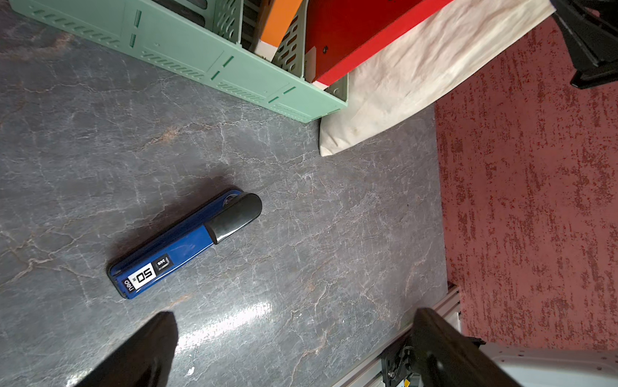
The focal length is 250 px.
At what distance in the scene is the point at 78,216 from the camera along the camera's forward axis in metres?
0.21

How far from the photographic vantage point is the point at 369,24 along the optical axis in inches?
8.58

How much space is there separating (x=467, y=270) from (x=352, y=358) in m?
0.51

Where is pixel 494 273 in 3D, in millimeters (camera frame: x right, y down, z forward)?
(507, 203, 728)

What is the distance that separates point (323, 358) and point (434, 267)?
42.7 cm

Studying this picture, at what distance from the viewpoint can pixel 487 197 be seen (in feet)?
2.37

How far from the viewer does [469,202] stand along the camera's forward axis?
756 mm

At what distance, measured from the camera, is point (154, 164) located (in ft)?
0.83

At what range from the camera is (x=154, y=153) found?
0.835ft

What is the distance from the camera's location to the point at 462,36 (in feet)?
0.89

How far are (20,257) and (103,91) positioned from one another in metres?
0.15

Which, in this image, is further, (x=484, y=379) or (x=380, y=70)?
(x=380, y=70)

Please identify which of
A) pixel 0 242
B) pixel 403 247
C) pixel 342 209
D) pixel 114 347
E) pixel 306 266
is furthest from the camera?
pixel 403 247

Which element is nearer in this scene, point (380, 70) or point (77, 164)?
point (77, 164)

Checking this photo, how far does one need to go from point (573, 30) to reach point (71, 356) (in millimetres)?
539

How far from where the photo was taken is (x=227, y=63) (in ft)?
0.82

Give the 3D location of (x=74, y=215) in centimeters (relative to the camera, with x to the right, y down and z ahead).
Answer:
(-21.1, 1.8, 21.1)

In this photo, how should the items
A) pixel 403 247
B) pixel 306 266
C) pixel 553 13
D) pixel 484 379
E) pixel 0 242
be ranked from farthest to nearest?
pixel 403 247, pixel 306 266, pixel 553 13, pixel 0 242, pixel 484 379

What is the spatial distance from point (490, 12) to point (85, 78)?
40.6 cm

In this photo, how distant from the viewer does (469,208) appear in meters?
0.76

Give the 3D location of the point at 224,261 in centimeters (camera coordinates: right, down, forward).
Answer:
(-10.5, 7.7, 30.4)

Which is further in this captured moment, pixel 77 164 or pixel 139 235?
pixel 139 235

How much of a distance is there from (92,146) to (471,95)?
0.87m
